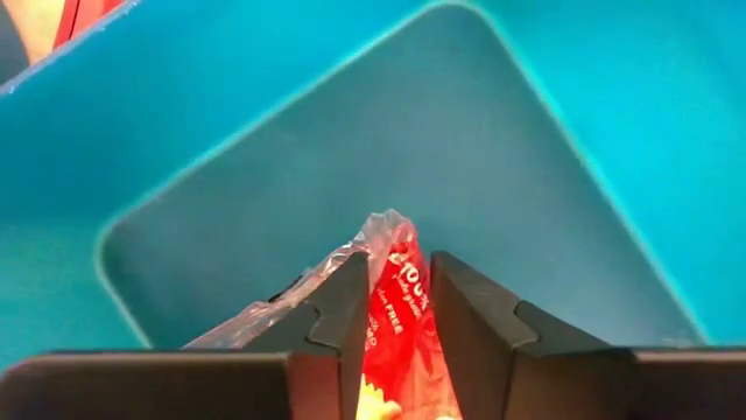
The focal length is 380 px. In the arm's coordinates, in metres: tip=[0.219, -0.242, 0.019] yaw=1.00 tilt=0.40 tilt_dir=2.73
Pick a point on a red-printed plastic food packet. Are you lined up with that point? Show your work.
Red-printed plastic food packet: pixel (401, 296)
Going straight down, the gripper lands at: (408, 272)
Gap right in the image ≈ -0.002 m
Gap up in the image ≈ -0.007 m
Image right, in the arm's axes = (cos(yaw), sin(yaw)) = (cos(1.00), sin(1.00)) = (0.540, 0.841)
Image up, in the arm's axes = (-sin(yaw), cos(yaw)) = (-0.841, 0.540)
Move = gap right × image right + gap up × image up = -0.002 × (0.540, 0.841) + (-0.007) × (-0.841, 0.540) = (0.005, -0.005) m
Goal = tip + move = (0.219, -0.242) + (0.005, -0.005) = (0.224, -0.247) m
Length of the move = √(0.005² + (-0.005)²) = 0.007 m
Lined up (within 0.02 m)? 0.007 < 0.02, so yes
